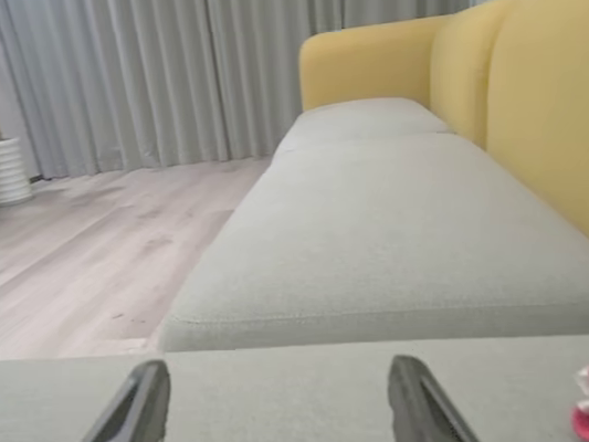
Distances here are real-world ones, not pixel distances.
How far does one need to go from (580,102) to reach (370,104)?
5.218 ft

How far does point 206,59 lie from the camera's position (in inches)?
147.11

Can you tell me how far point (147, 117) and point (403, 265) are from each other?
11.500ft

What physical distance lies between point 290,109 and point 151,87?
93.7cm

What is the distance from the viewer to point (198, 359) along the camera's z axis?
0.439 m

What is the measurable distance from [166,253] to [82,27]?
243.4 cm

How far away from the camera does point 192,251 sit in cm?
196.4

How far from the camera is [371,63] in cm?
274.6

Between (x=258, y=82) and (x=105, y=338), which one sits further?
(x=258, y=82)

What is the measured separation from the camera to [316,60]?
2808 millimetres

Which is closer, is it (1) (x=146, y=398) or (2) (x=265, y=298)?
(1) (x=146, y=398)

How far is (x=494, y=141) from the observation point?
1.441 m

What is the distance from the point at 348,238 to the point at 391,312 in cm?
16.4

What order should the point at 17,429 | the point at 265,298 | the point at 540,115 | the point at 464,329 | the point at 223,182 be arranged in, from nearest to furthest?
the point at 17,429
the point at 464,329
the point at 265,298
the point at 540,115
the point at 223,182

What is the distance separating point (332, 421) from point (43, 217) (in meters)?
2.822

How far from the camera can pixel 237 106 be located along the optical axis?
3.787 m

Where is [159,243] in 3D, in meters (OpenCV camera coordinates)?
(-0.526, 0.088, 2.122)

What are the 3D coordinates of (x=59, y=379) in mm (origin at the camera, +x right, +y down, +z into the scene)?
(-193, 128, 421)

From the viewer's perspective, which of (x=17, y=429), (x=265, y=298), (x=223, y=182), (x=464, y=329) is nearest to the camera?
(x=17, y=429)

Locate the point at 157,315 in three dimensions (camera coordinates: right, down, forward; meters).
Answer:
(-0.378, 0.257, 1.463)

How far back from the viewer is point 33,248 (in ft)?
7.486

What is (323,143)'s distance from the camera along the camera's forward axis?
1.576 m

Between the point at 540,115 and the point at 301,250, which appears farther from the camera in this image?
the point at 540,115
